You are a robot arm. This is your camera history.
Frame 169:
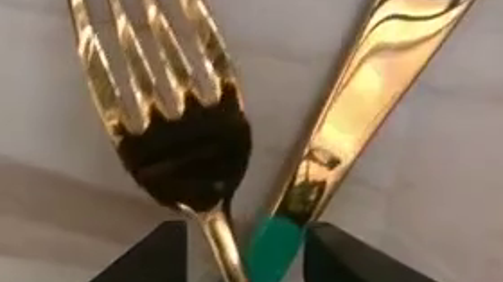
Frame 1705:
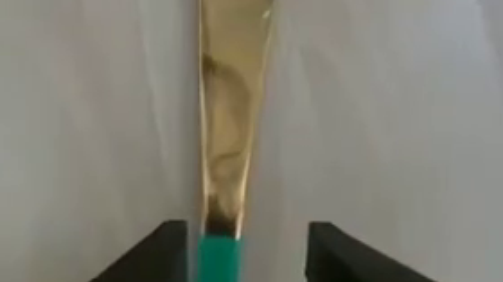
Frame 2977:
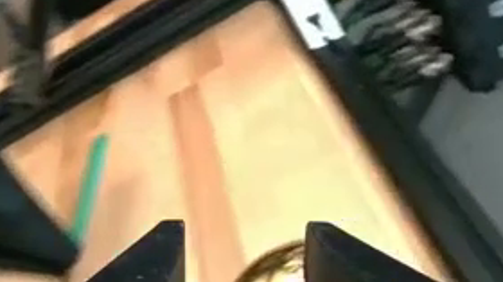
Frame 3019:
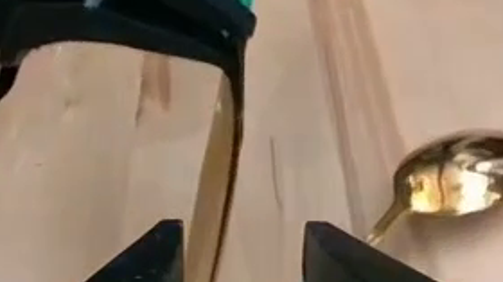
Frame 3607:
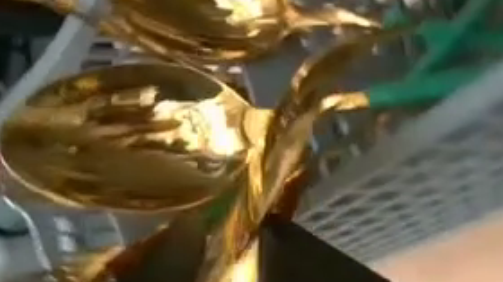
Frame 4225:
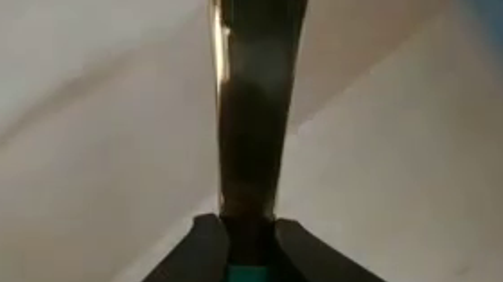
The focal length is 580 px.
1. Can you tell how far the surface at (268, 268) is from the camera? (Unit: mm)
98 millimetres
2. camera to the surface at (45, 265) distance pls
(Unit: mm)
143 millimetres
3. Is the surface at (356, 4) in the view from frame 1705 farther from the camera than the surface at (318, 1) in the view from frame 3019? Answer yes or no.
No
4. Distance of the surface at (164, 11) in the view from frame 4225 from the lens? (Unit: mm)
169 millimetres
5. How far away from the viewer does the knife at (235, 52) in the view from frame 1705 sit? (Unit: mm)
128 millimetres
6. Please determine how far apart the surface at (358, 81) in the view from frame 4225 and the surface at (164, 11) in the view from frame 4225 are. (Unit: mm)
67 millimetres
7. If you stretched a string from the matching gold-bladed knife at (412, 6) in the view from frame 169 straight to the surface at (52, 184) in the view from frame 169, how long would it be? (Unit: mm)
75 millimetres
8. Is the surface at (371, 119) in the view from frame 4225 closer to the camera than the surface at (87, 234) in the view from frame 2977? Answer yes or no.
Yes
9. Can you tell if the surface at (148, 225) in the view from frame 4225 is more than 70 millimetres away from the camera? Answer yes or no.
Yes
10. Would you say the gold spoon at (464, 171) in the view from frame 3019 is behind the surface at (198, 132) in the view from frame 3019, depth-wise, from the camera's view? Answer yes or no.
No
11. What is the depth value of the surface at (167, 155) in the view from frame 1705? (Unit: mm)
126 millimetres
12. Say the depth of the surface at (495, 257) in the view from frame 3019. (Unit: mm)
186 millimetres
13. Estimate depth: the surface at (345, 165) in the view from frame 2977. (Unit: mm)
285 millimetres
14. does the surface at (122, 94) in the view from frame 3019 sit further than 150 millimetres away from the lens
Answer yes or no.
Yes
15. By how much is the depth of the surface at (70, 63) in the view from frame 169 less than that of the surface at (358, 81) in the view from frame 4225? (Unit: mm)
88 millimetres
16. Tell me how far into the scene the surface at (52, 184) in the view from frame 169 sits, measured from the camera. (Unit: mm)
108 millimetres
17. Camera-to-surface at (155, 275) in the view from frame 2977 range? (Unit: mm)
80 millimetres
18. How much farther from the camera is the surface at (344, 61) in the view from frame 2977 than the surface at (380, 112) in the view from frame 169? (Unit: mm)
232 millimetres
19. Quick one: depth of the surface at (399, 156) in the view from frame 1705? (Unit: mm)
141 millimetres
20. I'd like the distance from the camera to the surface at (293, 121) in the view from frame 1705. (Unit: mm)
135 millimetres
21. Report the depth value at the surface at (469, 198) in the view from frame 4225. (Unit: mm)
206 millimetres
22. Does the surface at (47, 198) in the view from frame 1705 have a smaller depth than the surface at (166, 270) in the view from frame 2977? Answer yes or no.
No
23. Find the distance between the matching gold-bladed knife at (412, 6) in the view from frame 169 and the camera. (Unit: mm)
112 millimetres
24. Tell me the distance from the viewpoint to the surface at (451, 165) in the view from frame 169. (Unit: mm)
125 millimetres
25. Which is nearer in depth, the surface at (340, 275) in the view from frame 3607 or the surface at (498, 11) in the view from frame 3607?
The surface at (340, 275) in the view from frame 3607
